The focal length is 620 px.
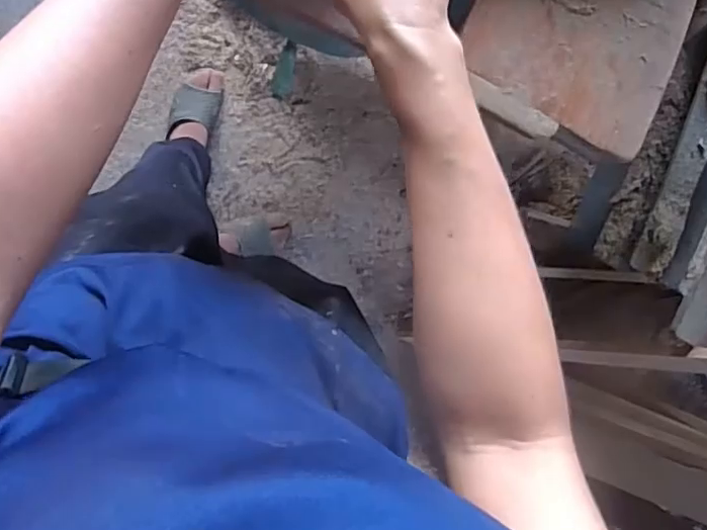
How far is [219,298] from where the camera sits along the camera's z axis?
1.206ft

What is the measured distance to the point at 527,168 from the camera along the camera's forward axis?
50.32 inches

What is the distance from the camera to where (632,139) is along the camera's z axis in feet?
1.438

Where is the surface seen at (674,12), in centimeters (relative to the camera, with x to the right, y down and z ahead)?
(26.3, -19.6, 42.1)

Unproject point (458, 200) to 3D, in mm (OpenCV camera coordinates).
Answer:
(49, -30, 287)

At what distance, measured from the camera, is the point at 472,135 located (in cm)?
29.2

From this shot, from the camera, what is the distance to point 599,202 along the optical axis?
2.101ft

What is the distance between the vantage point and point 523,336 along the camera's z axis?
0.938 feet

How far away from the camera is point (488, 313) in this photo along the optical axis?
0.286 metres

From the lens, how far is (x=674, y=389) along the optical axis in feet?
5.072

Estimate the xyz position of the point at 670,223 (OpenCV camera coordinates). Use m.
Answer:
(0.335, -0.041, 0.592)

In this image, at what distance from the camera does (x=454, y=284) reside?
0.952 feet
